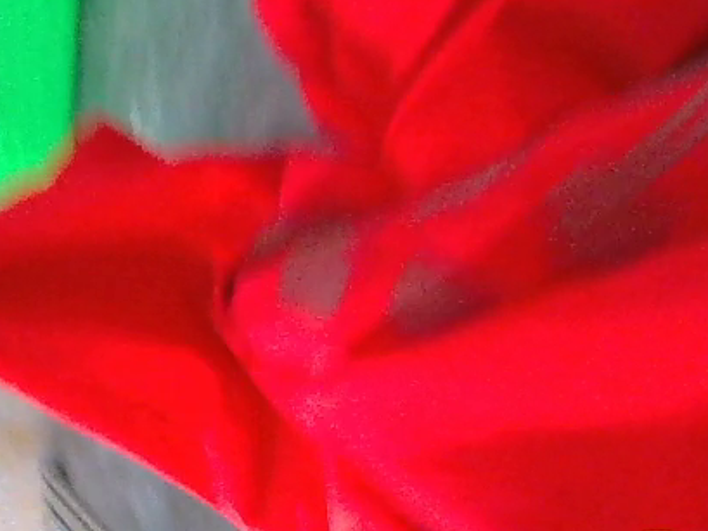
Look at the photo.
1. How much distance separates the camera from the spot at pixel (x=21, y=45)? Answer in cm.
Around 43.8 centimetres.
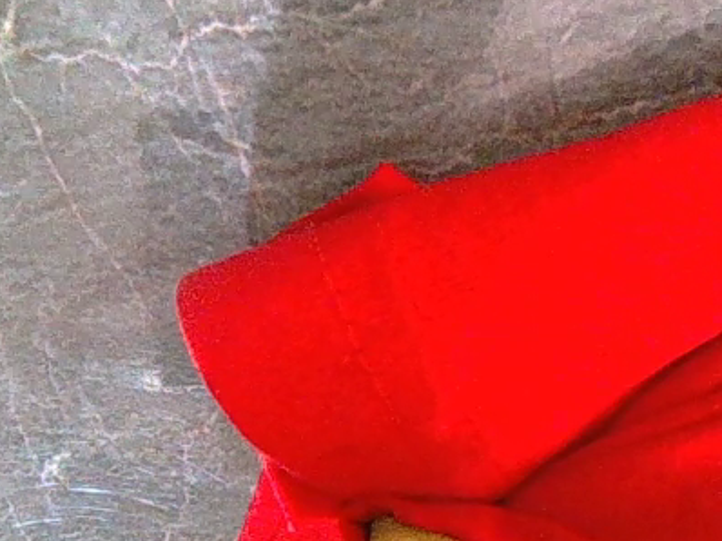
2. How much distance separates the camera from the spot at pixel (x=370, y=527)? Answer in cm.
Around 8.4 centimetres.
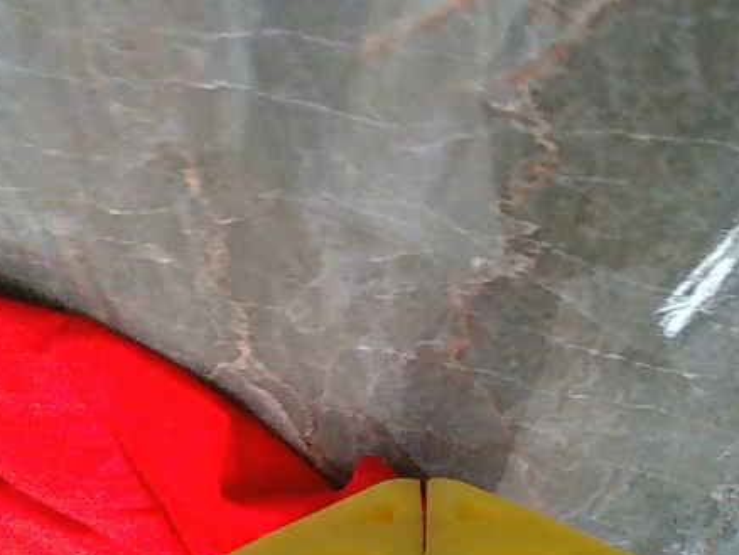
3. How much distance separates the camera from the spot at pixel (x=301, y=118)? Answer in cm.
Around 9.2 centimetres.
